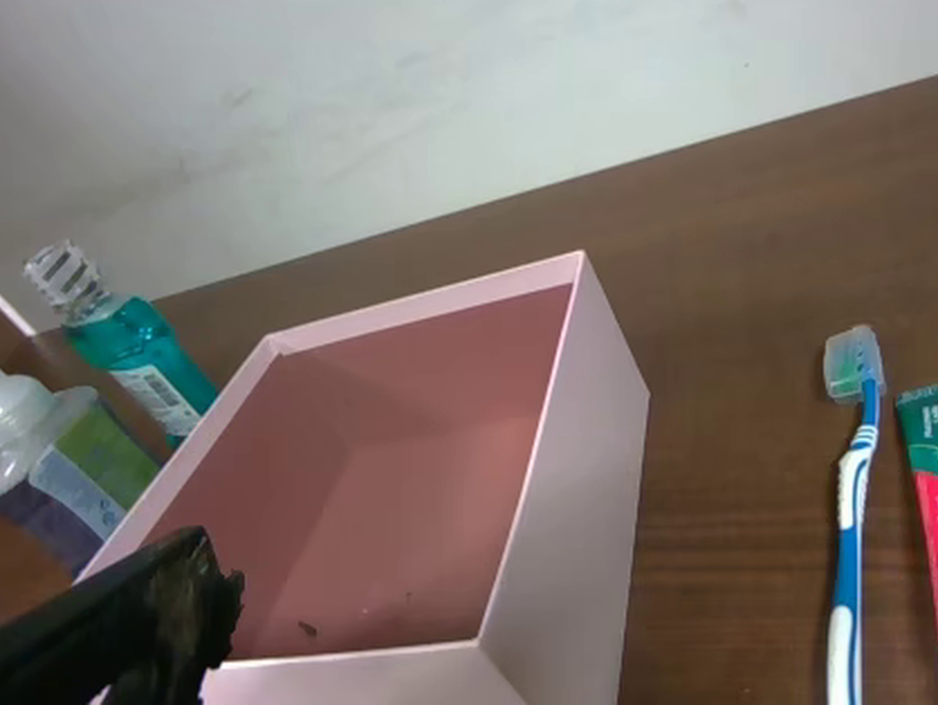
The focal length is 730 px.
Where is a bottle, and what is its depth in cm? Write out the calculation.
Pixel: (117, 331)
Opposite edges: (93, 363), (150, 306)
Size in pixels = sqrt((150 - 93)^2 + (363 - 306)^2) = 81 px
Physical size: about 4.9 cm
Depth = focal length * physical size / size in pixels = 730 * 4.9 / 81 = 44.2 cm
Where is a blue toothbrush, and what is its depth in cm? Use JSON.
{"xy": [851, 349], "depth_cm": 33.1}
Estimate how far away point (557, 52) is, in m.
0.599
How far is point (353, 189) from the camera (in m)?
0.724
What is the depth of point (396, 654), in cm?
20.2
